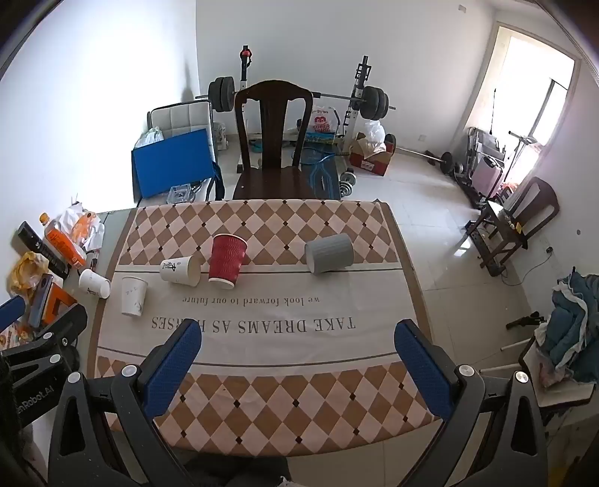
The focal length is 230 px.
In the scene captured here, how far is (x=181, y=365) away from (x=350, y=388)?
450mm

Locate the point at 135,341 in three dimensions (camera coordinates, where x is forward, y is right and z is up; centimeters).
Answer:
(42.9, -39.5, -21.3)

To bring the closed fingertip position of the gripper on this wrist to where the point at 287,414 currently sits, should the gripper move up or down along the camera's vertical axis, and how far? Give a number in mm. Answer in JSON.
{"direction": "down", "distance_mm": 290}

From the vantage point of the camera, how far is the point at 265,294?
0.540 metres

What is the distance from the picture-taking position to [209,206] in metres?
0.685

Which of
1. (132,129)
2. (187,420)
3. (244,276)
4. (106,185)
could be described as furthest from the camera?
(132,129)

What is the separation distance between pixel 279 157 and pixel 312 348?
1149 millimetres

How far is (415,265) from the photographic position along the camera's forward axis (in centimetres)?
151.6

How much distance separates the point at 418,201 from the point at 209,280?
2067mm

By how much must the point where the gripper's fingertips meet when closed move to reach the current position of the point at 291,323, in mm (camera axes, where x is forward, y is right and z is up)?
(376, -15, -120)

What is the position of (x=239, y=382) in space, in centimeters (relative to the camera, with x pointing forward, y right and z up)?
(41.9, -12.3, -26.7)

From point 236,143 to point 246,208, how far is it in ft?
6.378

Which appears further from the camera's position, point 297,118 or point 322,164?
point 297,118

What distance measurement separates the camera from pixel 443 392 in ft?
0.203

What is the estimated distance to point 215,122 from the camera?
1.984 metres

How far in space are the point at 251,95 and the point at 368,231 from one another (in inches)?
37.87

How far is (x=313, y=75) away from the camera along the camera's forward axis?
5.655ft

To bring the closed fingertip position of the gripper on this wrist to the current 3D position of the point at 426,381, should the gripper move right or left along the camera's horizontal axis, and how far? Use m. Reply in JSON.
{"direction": "right", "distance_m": 0.052}

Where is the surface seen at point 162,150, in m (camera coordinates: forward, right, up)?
(1.003, -0.733, 0.563)

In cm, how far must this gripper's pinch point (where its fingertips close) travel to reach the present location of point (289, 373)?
37.8

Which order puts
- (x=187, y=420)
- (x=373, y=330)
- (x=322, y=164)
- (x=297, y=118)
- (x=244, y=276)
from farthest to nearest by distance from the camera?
(x=297, y=118), (x=322, y=164), (x=244, y=276), (x=373, y=330), (x=187, y=420)

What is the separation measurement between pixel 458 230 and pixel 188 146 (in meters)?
2.278

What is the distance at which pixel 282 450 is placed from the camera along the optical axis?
1.118 ft

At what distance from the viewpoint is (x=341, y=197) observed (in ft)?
6.001

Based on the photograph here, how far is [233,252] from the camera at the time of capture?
51.6 cm

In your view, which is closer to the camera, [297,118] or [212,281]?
[212,281]
